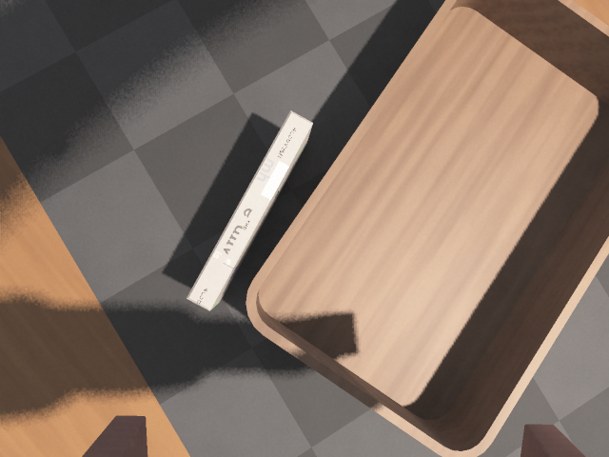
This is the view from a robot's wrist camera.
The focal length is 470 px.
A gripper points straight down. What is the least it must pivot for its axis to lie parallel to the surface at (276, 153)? 90°
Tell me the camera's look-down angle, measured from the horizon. 85°
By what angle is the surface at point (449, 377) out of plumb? 90°
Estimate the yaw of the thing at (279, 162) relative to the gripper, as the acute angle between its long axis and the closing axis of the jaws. 63°
